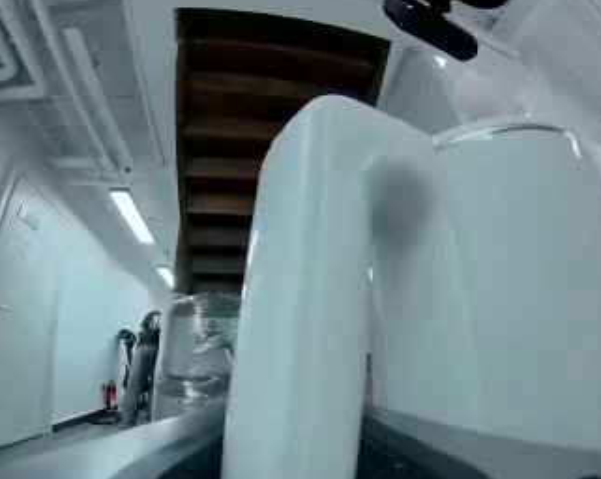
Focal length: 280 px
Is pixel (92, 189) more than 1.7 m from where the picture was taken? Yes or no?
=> Yes.
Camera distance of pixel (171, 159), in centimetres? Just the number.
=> 233.8
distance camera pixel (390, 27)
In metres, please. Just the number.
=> 1.385
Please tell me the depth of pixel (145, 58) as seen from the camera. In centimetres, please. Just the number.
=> 144.7
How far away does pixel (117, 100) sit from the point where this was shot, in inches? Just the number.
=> 74.4
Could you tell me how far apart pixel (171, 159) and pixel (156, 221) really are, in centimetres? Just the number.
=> 153.7
